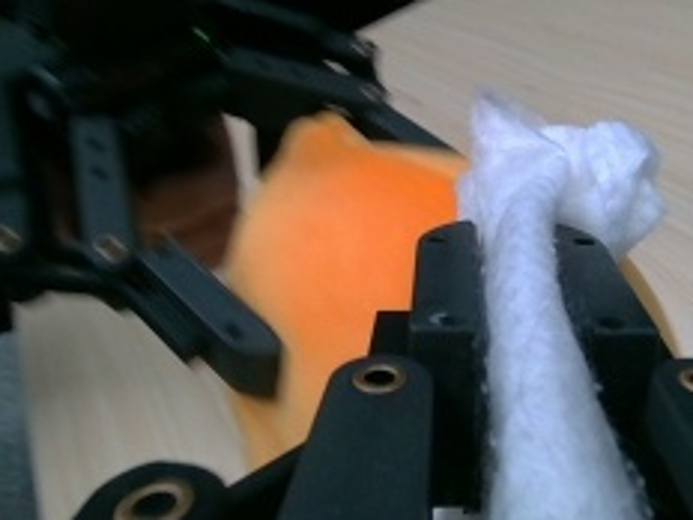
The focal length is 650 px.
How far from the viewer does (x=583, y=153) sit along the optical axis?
150 mm

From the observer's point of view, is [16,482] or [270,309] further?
[16,482]

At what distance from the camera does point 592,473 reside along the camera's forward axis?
6.3 centimetres

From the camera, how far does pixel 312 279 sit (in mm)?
129

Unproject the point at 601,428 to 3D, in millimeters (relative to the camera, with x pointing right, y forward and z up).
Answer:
(28, 69, -19)

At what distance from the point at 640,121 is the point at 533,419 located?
1.092 ft

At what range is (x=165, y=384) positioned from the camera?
325 mm

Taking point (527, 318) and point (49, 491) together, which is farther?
point (49, 491)

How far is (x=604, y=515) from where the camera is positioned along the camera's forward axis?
0.060 m

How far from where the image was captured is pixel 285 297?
0.431ft

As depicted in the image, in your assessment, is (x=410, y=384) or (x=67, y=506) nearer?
(x=410, y=384)

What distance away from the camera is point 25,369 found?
0.372 metres

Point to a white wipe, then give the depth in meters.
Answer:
(545,318), 0.081 meters

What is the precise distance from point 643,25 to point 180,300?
1.375 ft

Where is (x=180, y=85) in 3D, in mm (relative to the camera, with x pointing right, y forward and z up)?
(-48, 195, 51)

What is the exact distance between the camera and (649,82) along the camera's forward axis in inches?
14.85

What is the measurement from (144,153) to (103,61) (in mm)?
27
